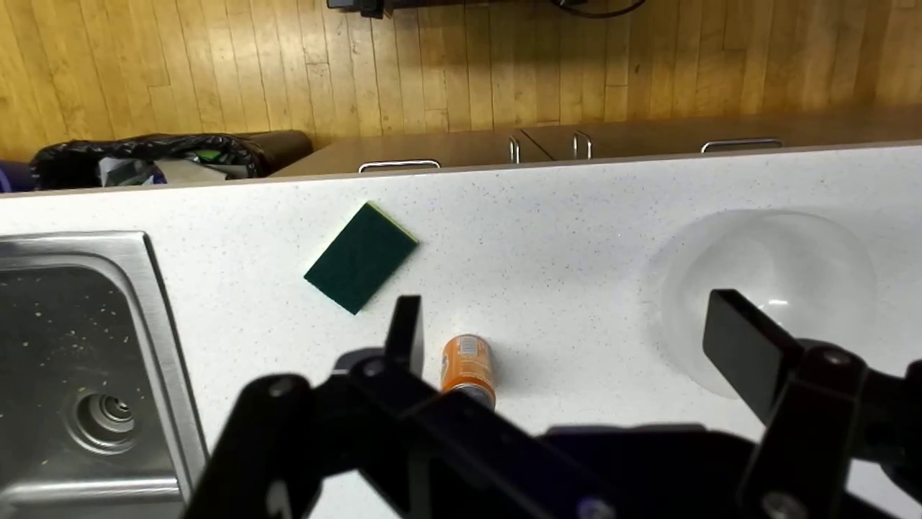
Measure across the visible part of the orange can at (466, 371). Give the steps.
Real span: about 5.2 cm
Edges: (441, 371), (492, 371)
Span in the image = 492 - 441 = 51 px
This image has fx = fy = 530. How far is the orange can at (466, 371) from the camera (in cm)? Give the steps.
Distance from the camera = focal length * real span / span in the image = 530 * 5.2 / 51 = 54.0 cm
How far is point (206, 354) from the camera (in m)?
0.62
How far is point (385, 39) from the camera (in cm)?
138.4
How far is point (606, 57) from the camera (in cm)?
140.8
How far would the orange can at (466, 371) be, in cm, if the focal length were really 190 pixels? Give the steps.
Distance from the camera = focal length * real span / span in the image = 190 * 5.2 / 51 = 19.4 cm
